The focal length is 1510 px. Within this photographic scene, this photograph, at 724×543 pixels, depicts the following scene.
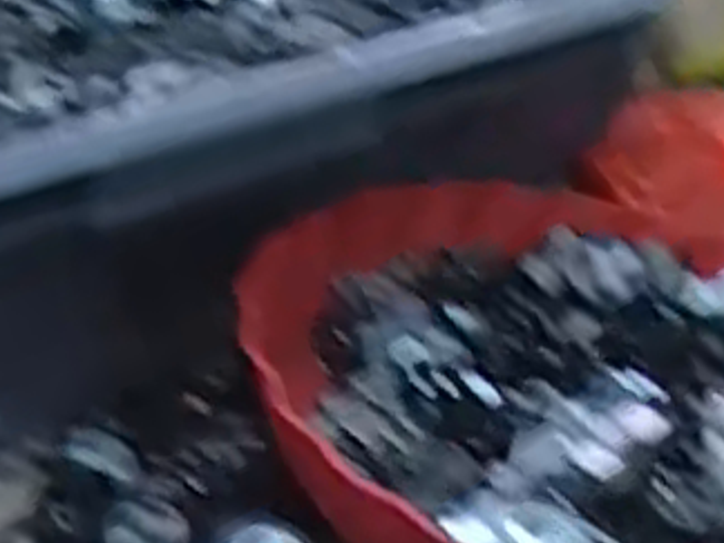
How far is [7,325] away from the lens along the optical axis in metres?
0.485

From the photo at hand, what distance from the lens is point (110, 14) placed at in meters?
0.759

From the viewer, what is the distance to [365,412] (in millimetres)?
448

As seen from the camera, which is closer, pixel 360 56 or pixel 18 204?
pixel 18 204

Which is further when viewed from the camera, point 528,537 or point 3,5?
point 3,5

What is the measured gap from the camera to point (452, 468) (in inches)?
17.83

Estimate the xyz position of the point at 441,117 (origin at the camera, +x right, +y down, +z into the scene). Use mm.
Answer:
(28, -55, 538)

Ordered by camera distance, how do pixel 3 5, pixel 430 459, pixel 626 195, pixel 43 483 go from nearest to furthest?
pixel 430 459 → pixel 43 483 → pixel 626 195 → pixel 3 5

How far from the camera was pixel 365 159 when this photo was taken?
534 millimetres

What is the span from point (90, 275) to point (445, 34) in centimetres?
15.7

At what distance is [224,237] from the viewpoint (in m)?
0.512

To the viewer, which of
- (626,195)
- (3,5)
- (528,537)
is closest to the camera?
(528,537)

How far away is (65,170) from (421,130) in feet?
0.450

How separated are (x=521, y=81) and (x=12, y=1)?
0.954 feet

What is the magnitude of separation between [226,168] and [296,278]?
0.173 ft

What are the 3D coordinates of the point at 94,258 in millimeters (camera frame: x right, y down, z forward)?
(-84, -5, 481)

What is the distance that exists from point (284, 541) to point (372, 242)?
0.428ft

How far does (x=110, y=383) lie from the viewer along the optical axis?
1.796 feet

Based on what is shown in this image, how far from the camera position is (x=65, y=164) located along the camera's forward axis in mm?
460

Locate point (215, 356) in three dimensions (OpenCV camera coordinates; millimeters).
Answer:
(-54, 31, 561)

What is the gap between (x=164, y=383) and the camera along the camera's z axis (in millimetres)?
562

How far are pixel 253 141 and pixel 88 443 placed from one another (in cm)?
11.8
